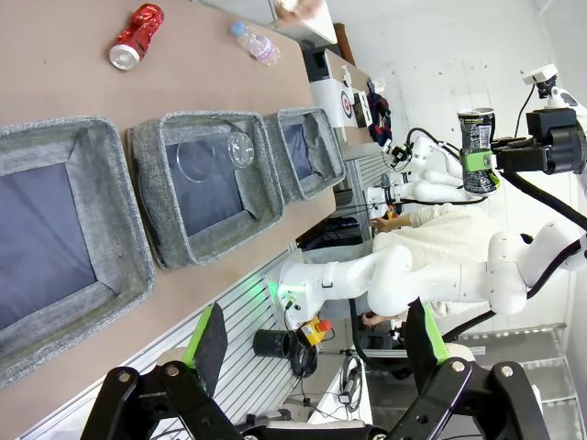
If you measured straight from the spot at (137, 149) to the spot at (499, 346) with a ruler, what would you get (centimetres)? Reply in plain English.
Straight-line distance, the spot at (137, 149) to the spot at (499, 346): 403.8 centimetres.
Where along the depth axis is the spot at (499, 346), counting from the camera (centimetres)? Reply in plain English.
The distance between the lens and the spot at (499, 346) is 316.5 centimetres.
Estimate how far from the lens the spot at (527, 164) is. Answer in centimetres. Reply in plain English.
The distance from the camera to the spot at (527, 164) comes out to 33.6 centimetres.
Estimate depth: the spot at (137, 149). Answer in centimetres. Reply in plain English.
The spot at (137, 149) is at a depth of 42.2 centimetres.
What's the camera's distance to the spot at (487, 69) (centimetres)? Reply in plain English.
From the look of it, the spot at (487, 69) is 268.2 centimetres from the camera.
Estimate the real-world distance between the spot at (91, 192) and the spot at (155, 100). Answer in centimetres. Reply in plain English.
A string stretched from the spot at (91, 192) to the spot at (155, 100) would measure 20.8 centimetres.
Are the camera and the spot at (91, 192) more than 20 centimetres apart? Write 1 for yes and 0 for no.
1
